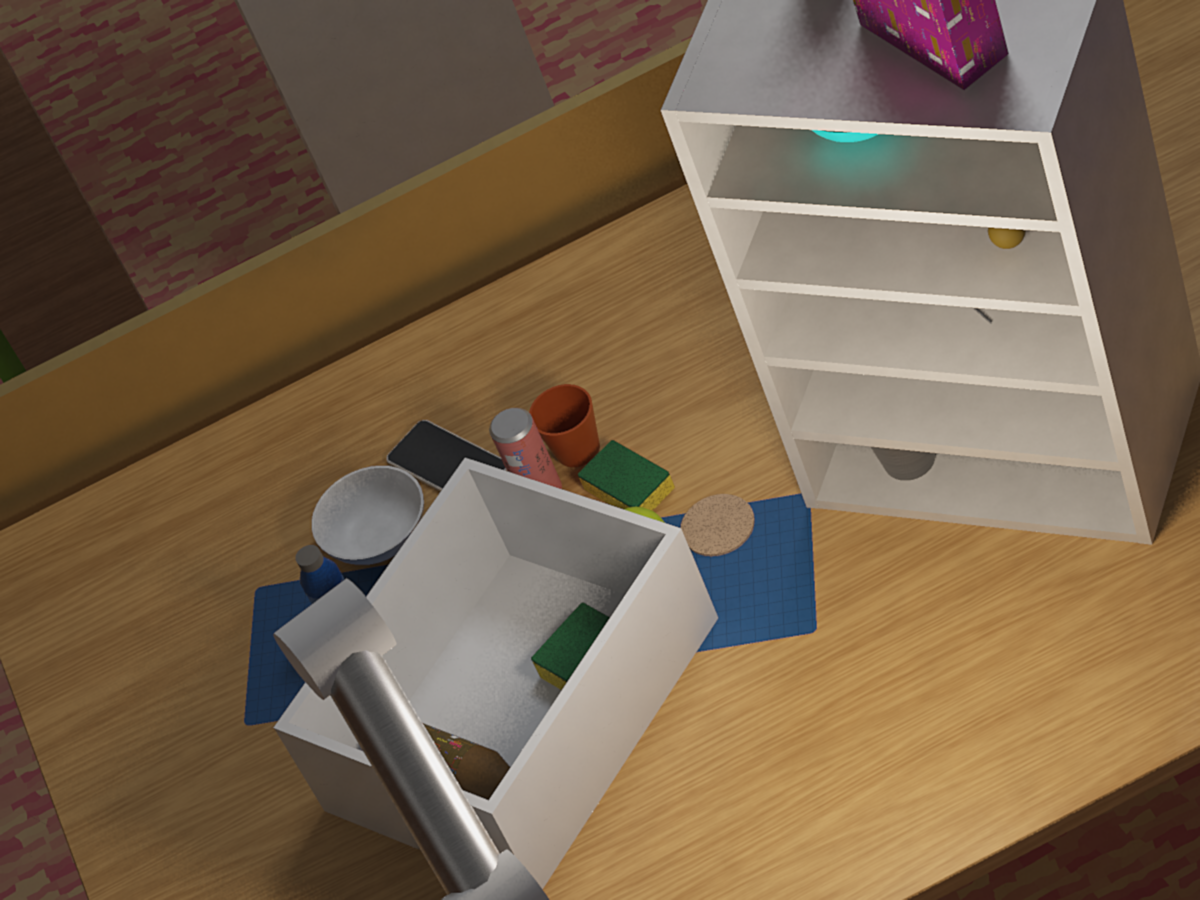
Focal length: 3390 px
How far is the coaster at [717, 524] from me, looking through this camera (metres)? Roughly is fine. Tell me briefly. Answer: Maybe 4.0 m.
Camera-to-sponge at [625, 478] range (metres)? Roughly is fine. Answer in a sentence. Answer: I'd estimate 4.0 m.
depth of the can at [523, 447]
Give it in metres. Roughly is fine. Tell me briefly. Answer: About 4.0 m from the camera.
Taking 6 m as the threshold, is the bowl at [368, 515] beyond it from the camera? Answer: No
